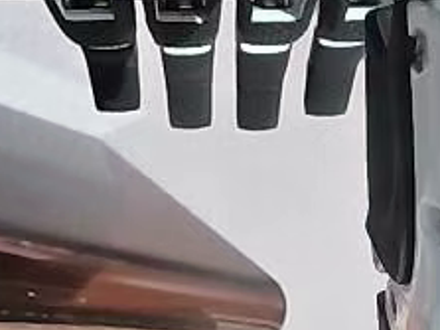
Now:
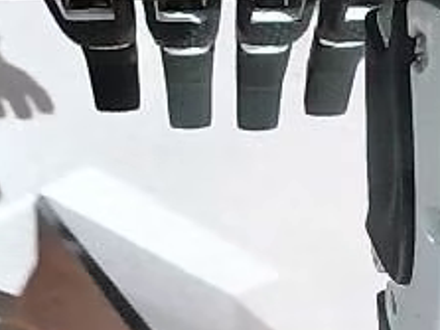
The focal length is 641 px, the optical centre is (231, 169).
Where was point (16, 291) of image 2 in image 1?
out of view
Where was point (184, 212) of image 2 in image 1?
[20, 53]
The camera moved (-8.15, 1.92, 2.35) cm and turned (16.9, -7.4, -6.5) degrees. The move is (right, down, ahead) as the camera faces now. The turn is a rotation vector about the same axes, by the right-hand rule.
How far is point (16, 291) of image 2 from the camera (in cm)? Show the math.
In image 1: out of view, so can't triangulate
Depth ≈ 62.0 cm
